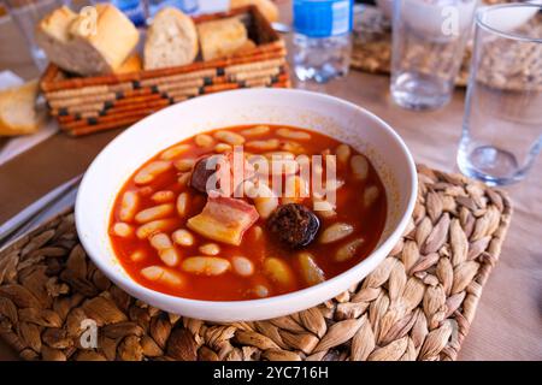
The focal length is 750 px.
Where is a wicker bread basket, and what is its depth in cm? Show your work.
Position in the image: (164, 83)
Edges: (51, 112), (284, 49)
Apparent span = √((284 − 51)² + (112 − 49)²) = 241 px
Actual span ≈ 19.4 cm
Distance = focal length × actual span ÷ apparent span = 750 × 19.4 ÷ 241 = 60.4 cm
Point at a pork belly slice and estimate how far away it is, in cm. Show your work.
Position in the image: (224, 219)
Edges: (187, 225), (258, 214)
Apparent span = √((258 − 187)² + (225 − 214)²) = 72 px
Actual span ≈ 4.3 cm
Distance = focal length × actual span ÷ apparent span = 750 × 4.3 ÷ 72 = 44.8 cm
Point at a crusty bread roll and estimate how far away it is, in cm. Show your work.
Position in the image: (87, 40)
Edges: (36, 39), (137, 40)
Apparent span = √((137 − 36)² + (40 − 39)²) = 101 px
Actual span ≈ 8.1 cm
Distance = focal length × actual span ÷ apparent span = 750 × 8.1 ÷ 101 = 60.1 cm
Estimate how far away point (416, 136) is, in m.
0.588
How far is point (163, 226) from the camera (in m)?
0.456
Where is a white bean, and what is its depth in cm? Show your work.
Position in the image: (206, 265)
Edges: (181, 265), (229, 266)
Apparent span = √((229 − 181)² + (266 − 265)²) = 48 px
Actual span ≈ 2.8 cm
Distance = focal length × actual span ÷ apparent span = 750 × 2.8 ÷ 48 = 43.8 cm
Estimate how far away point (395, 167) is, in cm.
45.2
